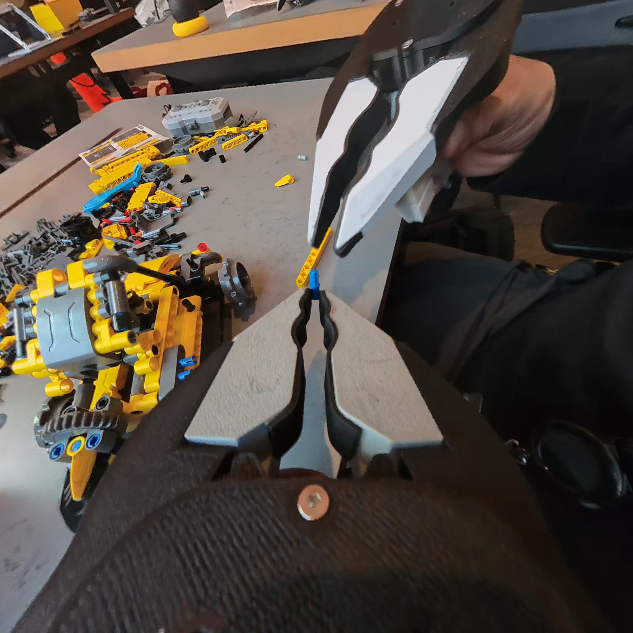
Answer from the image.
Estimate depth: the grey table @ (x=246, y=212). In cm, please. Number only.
30.1
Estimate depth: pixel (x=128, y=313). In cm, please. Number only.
12.8
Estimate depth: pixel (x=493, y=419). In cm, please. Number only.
16.1
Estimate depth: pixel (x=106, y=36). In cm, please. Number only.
153.0
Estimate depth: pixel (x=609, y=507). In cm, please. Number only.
9.8
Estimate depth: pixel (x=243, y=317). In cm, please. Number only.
21.8
